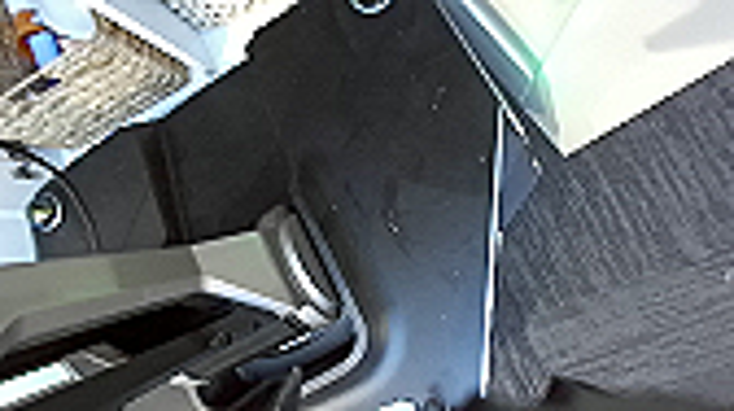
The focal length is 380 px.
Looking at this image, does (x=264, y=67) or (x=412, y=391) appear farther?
(x=264, y=67)

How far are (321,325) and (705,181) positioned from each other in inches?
24.18

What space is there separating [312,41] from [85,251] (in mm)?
418

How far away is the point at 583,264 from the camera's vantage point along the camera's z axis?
0.606 meters

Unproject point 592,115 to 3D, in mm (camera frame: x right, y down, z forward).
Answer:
(257, -101, 414)

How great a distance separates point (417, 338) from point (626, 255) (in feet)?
1.395

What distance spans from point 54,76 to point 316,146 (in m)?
0.436

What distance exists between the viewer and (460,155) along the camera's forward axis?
388mm

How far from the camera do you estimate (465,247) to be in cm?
37.4

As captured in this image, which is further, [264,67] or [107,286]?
[264,67]

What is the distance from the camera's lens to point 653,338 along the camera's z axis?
577 millimetres

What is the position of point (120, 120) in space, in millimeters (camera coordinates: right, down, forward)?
(-452, -169, 725)

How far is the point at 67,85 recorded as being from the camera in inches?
23.06

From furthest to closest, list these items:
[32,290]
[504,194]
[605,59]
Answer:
1. [504,194]
2. [605,59]
3. [32,290]

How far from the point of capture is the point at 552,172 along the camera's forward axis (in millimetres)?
625

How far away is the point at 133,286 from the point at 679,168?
2.382ft

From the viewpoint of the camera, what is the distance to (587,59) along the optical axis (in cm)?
35.9

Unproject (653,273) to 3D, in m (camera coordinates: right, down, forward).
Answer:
(0.455, 0.099, 0.580)

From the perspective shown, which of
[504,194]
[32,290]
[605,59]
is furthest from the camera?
[504,194]

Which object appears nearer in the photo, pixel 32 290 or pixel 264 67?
pixel 32 290

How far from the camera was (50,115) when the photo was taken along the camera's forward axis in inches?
24.96

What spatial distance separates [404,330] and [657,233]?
46.9 cm

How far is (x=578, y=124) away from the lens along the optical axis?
0.454 meters
